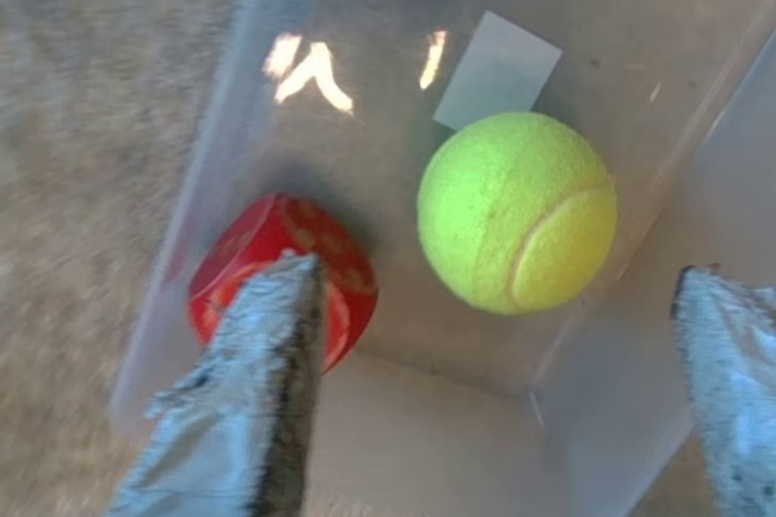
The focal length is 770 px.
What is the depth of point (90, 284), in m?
0.29
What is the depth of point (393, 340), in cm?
32.0
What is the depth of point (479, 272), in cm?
23.6
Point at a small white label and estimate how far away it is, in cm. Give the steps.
Location: (497, 71)
Edges: (458, 64), (535, 104)
Span in pixels = √((535 − 458)² + (104 − 64)²) = 87 px
Real span ≈ 3.1 cm
Distance = focal length × real span ÷ span in pixels = 770 × 3.1 ÷ 87 = 27.4 cm
